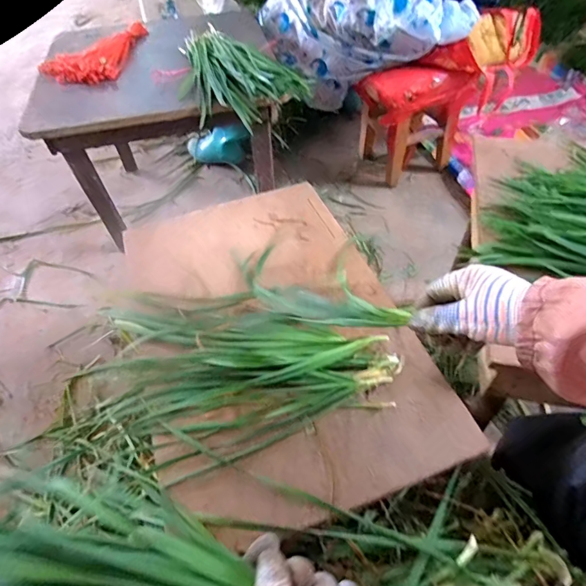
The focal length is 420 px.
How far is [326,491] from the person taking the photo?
43.7cm

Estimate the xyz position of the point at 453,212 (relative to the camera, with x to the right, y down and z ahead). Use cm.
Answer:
(46.7, -23.4, 123.3)

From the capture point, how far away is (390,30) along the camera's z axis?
3.301ft

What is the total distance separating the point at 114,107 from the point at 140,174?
1.991 ft

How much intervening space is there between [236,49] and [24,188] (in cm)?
101.1

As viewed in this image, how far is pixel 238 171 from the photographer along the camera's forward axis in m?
1.456

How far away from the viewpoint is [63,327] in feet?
3.518

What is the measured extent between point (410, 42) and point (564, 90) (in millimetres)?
1037

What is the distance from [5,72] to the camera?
2.164 metres

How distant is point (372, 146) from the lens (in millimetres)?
1415

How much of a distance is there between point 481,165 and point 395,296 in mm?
448

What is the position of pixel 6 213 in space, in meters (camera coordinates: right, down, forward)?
(-0.976, -0.272, 1.445)

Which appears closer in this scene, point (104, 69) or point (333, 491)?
point (333, 491)

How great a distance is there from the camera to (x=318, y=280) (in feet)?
2.047

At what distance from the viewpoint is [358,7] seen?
1048 mm

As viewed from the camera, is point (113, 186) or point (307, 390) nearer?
point (307, 390)

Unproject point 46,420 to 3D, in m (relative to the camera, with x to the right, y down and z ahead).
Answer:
(-0.527, 0.273, 0.907)

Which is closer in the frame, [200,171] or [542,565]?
[542,565]

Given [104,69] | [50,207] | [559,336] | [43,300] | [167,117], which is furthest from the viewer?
[50,207]

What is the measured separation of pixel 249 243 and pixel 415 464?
40.9 cm

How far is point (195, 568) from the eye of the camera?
0.277m

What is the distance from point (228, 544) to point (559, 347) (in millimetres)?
345

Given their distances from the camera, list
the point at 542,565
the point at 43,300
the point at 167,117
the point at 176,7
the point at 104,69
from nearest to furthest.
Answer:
the point at 542,565 → the point at 167,117 → the point at 104,69 → the point at 43,300 → the point at 176,7
